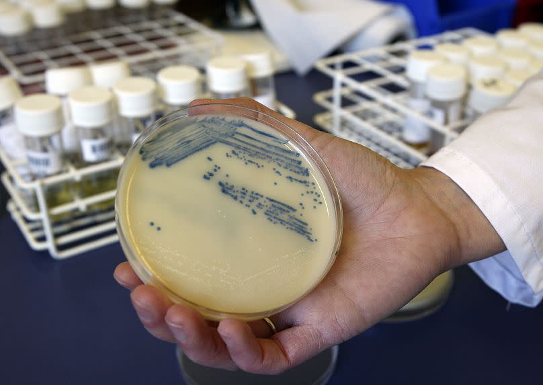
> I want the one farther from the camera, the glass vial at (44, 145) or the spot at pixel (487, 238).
glass vial at (44, 145)
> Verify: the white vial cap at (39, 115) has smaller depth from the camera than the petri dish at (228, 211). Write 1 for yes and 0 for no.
0
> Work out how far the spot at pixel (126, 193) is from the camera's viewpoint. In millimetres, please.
361
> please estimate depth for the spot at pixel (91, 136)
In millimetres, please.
499
